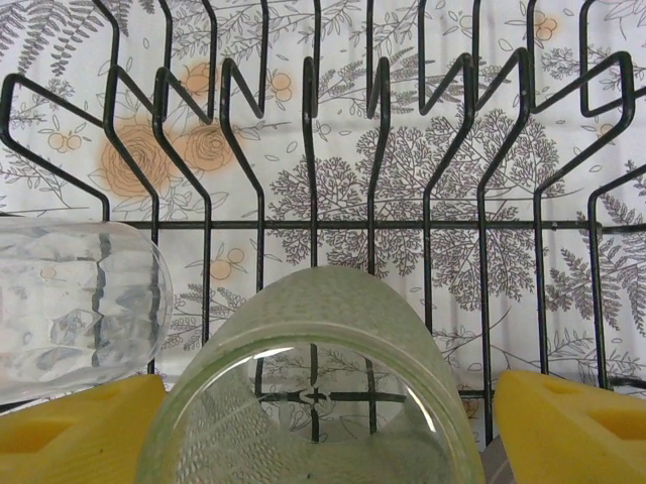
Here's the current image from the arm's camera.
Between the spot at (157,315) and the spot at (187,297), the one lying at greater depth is the spot at (187,297).
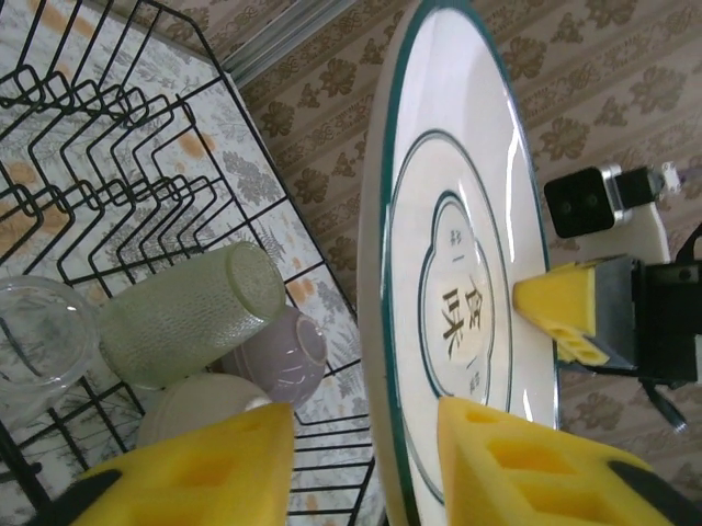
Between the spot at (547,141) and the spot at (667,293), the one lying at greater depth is the spot at (547,141).
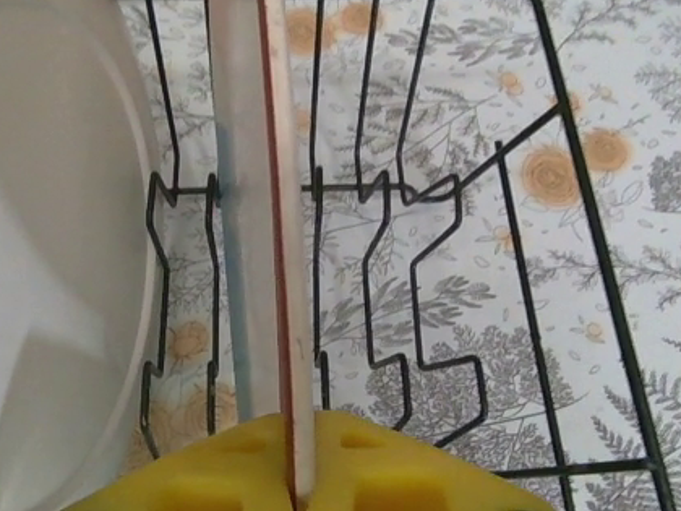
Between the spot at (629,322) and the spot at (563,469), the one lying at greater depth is the spot at (629,322).
